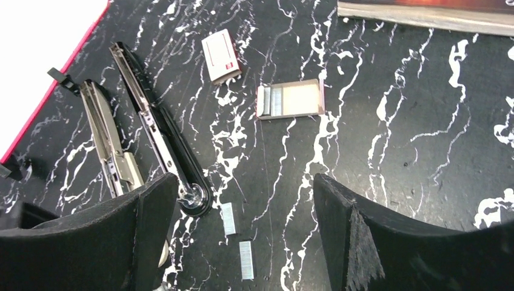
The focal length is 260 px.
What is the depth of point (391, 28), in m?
0.289
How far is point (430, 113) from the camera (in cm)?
25.3
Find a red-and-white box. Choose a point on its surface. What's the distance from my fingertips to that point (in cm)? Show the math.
Where the fingertips would meet: at (243, 179), depth ≈ 14.9 cm
Red-and-white box: at (223, 68), depth ≈ 33.3 cm
Ahead = object depth - fingertip depth = 33.3 - 14.9 = 18.4 cm
Right of the fingertips ≈ -3.5 cm
Down from the fingertips ≈ -11.9 cm
Total distance = sqrt(ahead^2 + right^2 + down^2) = sqrt(18.4^2 + (-3.5)^2 + (-11.9)^2) = 22.2 cm
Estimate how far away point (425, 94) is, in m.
0.259
